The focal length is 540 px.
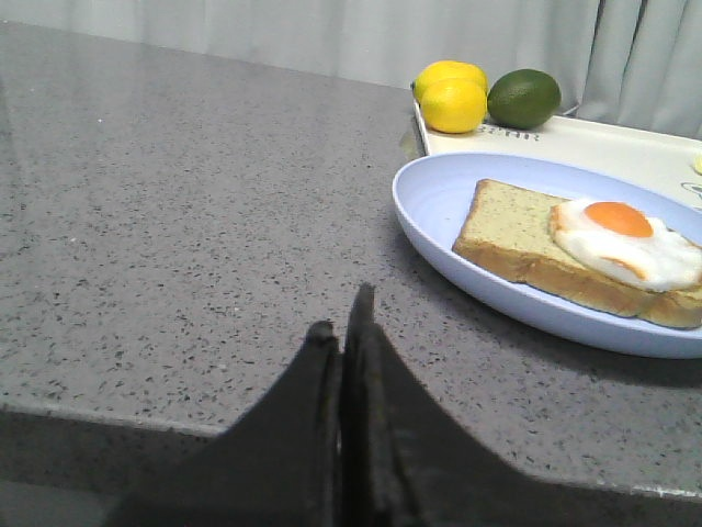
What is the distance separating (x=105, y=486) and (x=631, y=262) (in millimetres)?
254

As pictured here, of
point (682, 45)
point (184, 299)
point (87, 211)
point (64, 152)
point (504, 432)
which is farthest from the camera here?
point (682, 45)

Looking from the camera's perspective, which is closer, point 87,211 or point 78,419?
point 78,419

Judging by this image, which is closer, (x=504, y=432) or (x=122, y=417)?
(x=122, y=417)

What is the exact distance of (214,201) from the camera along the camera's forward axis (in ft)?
1.12

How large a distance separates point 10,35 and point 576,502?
77.4cm

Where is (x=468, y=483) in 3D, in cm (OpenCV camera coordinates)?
(1.3, 2.8, 6.3)

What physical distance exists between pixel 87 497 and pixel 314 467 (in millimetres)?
170

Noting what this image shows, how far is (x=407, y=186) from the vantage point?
1.151ft

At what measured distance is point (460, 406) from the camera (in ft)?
0.69

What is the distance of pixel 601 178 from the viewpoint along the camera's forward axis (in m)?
0.41

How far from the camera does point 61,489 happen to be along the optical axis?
191 mm

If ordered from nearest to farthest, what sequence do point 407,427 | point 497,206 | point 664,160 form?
point 407,427 < point 497,206 < point 664,160

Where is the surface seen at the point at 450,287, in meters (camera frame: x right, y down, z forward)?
(0.054, 0.026, 0.294)

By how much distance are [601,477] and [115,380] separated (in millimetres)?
178

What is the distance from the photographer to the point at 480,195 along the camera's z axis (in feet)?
1.16

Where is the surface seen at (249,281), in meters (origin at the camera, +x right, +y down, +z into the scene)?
(-0.051, 0.021, 0.267)

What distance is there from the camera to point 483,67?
74.7 centimetres

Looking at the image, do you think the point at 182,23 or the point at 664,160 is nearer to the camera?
the point at 664,160

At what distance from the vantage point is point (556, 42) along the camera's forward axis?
725mm

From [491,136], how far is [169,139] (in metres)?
0.34

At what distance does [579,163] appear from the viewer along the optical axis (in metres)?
0.55

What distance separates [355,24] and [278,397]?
71.1cm
